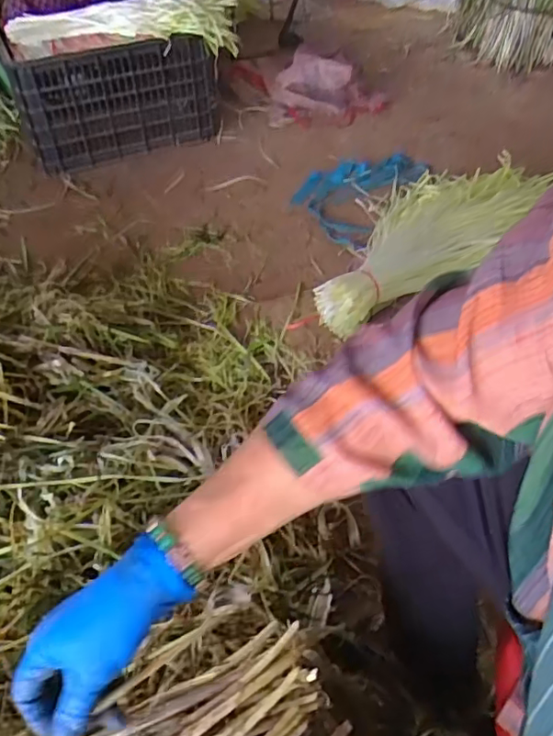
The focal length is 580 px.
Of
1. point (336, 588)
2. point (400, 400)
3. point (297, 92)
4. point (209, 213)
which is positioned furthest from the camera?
point (297, 92)

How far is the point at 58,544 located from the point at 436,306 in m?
0.565

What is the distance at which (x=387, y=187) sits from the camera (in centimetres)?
143.1

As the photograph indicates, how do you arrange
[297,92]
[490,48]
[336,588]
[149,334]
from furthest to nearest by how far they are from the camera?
[490,48] > [297,92] > [149,334] > [336,588]

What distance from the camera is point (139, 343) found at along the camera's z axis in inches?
38.94

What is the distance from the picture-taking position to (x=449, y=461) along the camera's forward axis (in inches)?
14.43

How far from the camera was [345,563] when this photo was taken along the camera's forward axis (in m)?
0.774

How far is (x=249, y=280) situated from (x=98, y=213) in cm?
43.4

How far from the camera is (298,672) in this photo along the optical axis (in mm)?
433

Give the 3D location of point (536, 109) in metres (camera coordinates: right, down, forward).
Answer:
(0.760, -0.755, 1.681)

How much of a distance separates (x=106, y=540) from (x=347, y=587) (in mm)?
311

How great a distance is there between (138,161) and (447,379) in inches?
54.77

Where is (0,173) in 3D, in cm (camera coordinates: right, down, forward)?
(-69.8, -49.1, 145.5)

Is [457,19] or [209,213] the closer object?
[209,213]

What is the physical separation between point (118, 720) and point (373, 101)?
1705 millimetres

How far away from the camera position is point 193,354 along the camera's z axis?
3.429 feet

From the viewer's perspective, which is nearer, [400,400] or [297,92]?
[400,400]

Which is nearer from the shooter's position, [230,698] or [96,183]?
[230,698]

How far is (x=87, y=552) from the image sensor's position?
696mm

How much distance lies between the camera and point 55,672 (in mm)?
362

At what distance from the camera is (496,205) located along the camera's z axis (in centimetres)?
112.5

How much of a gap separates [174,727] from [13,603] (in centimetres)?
31.5

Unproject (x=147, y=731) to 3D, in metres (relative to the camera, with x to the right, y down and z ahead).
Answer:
(-0.093, 0.263, 0.416)
